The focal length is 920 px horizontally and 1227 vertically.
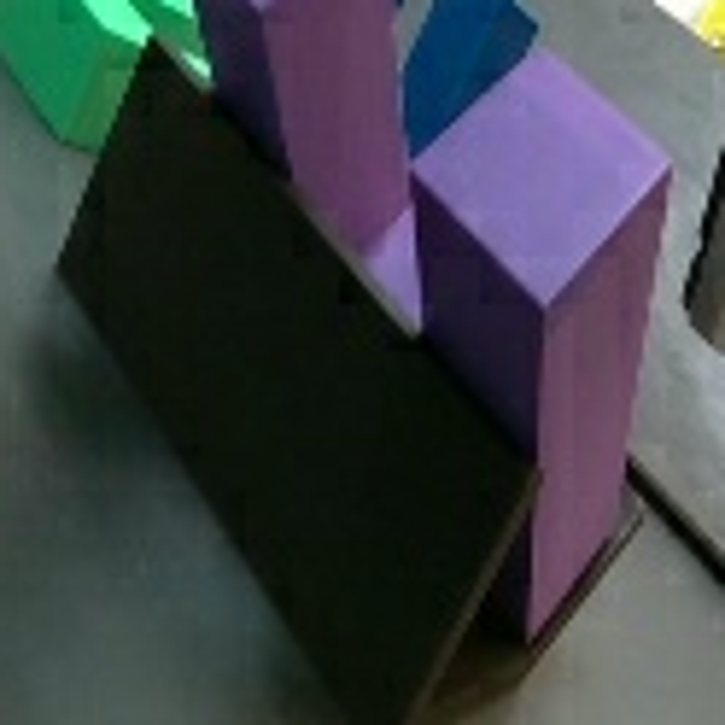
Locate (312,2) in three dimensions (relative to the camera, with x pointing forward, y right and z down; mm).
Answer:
(171, -9, -51)

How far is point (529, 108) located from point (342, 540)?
70 mm

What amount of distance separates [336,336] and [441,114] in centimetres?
19.8

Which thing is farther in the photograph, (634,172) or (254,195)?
(254,195)

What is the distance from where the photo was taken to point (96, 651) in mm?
148

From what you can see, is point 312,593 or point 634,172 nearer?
point 634,172

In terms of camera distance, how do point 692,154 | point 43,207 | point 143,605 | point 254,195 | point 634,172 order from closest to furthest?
point 634,172 → point 143,605 → point 254,195 → point 43,207 → point 692,154

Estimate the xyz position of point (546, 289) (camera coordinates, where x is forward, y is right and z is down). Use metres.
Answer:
(0.131, 0.027, -0.008)

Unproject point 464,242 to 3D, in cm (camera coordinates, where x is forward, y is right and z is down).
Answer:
(14.0, 1.6, -1.4)

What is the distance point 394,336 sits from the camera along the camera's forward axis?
16.9cm

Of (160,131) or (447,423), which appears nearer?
(447,423)

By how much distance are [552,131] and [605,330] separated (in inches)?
1.07

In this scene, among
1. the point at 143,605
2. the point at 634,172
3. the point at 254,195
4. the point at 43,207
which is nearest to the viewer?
the point at 634,172

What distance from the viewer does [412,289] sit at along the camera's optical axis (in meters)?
0.21

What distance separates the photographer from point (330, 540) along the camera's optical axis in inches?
6.91

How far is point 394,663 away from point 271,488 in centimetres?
3.6

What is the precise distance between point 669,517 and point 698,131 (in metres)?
0.17

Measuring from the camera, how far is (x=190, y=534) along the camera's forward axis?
18.2cm

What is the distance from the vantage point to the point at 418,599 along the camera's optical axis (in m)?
0.17

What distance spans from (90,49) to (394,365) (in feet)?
0.50

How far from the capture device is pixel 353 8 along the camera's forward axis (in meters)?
0.18

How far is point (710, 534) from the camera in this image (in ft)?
1.17

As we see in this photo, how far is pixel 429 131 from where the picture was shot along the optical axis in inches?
14.21
